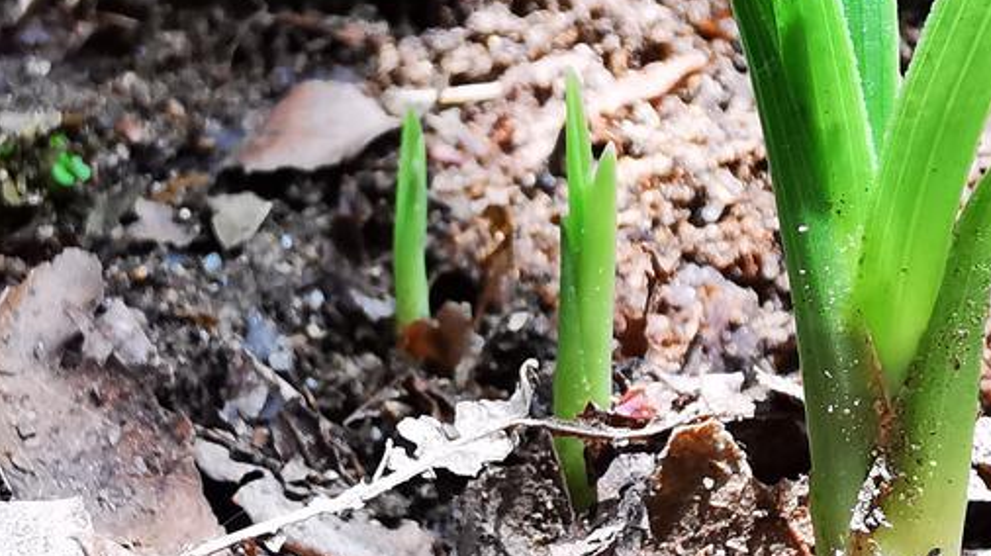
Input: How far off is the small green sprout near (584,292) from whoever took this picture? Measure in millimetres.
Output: about 247 millimetres
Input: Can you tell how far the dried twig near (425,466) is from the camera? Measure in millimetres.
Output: about 249 millimetres
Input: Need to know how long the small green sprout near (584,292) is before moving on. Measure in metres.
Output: about 0.053 metres
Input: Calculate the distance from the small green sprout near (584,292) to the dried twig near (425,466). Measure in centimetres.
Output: about 2.9 centimetres
